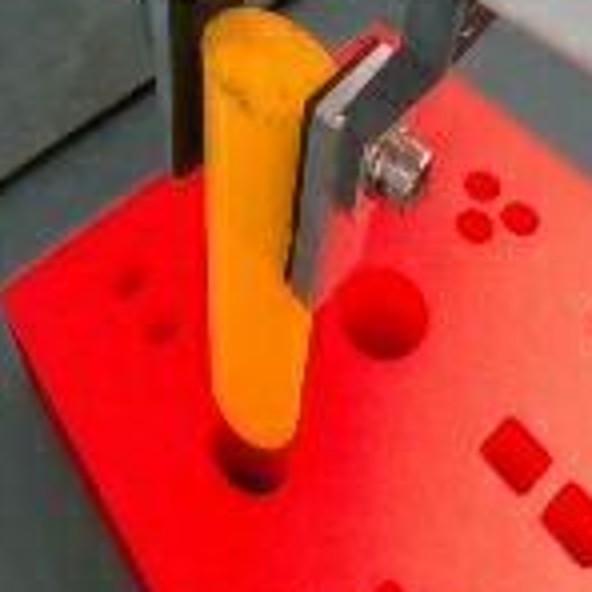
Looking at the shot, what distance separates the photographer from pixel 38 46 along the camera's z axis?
35.3 cm

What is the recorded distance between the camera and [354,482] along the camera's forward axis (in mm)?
217

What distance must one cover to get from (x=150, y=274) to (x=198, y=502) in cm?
8.3

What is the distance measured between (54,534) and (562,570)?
19.0 cm

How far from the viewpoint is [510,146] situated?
1.002 feet

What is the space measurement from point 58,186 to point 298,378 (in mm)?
228

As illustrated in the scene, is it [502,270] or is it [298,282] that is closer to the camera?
[298,282]

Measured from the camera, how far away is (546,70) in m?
0.421

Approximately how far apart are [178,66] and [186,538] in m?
0.119

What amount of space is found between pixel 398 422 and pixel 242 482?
2.77 inches

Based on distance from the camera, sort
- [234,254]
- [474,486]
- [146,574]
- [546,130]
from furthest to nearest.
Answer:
[546,130] → [474,486] → [146,574] → [234,254]

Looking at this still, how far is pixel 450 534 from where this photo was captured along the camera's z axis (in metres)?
0.209

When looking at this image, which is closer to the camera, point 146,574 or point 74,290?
point 146,574

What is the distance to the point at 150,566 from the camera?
0.649ft

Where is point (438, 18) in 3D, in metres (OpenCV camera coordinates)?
(0.023, -0.034, 0.108)

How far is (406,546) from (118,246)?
0.487ft

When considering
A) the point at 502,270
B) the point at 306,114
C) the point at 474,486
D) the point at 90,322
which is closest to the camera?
the point at 306,114

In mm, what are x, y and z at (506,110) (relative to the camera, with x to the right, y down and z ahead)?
(126, -84, 401)

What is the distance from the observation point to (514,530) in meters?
0.212

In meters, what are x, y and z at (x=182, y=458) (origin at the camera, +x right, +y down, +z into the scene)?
(-0.040, 0.043, 0.217)

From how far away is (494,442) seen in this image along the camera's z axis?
0.238 metres

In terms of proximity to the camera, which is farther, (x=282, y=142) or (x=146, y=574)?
(x=146, y=574)

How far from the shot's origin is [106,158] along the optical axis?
36.4 cm
